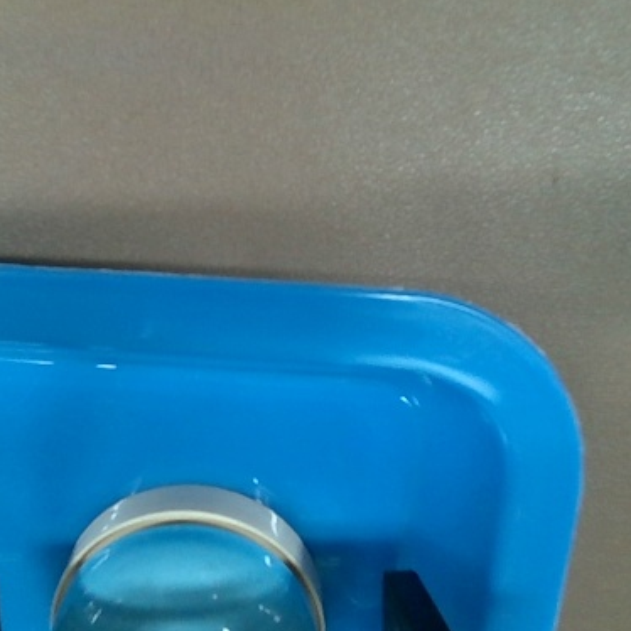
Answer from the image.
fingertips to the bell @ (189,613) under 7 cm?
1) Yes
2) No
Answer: 1
